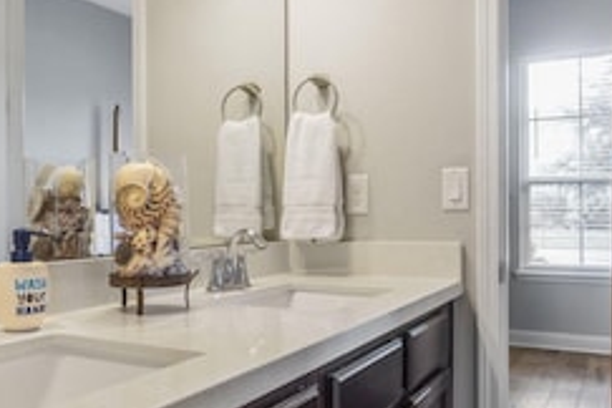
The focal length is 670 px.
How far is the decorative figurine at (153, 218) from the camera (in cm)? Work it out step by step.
Endpoints: (146, 160), (149, 276)
Actual span ≈ 23.3 cm
Span in the image = √((149 - 146)² + (276 - 160)²) = 116 px
Depth = focal length · actual span / span in the image = 670 · 23.3 / 116 = 134.6 cm
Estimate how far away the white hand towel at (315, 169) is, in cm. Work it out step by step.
Endpoints: (312, 112), (311, 241)
Actual span ≈ 37.4 cm
Span in the image = √((312 - 311)² + (241 - 112)²) = 129 px
Depth = focal length · actual span / span in the image = 670 · 37.4 / 129 = 194.2 cm
